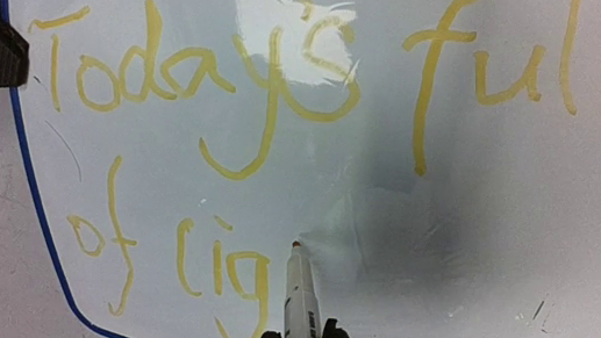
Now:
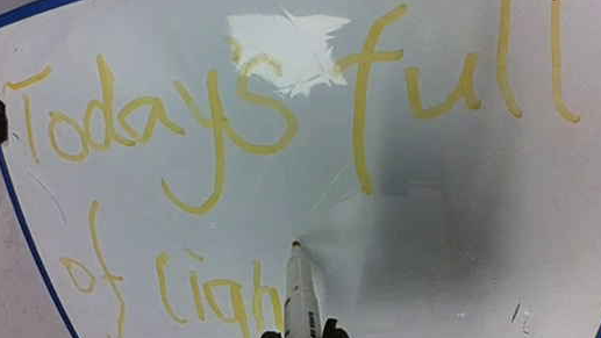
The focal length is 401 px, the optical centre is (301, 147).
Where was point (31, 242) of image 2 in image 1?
[37, 196]
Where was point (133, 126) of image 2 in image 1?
[176, 78]
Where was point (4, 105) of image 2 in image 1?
[27, 44]
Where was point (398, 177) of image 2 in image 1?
[452, 159]
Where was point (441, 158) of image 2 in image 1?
[496, 145]
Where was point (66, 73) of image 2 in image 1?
[107, 15]
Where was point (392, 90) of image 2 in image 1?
[460, 71]
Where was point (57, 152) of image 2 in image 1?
[83, 100]
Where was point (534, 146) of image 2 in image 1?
[582, 145]
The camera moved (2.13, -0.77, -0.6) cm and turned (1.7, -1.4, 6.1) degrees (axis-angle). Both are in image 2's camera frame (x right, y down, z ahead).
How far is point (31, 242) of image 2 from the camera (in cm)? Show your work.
Same point in image 1: (37, 196)
Lens distortion: too large to triangulate
Depth ≈ 18.4 cm
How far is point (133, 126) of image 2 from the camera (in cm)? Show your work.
Same point in image 1: (176, 78)
Lens distortion: too large to triangulate
Depth ≈ 14.5 cm
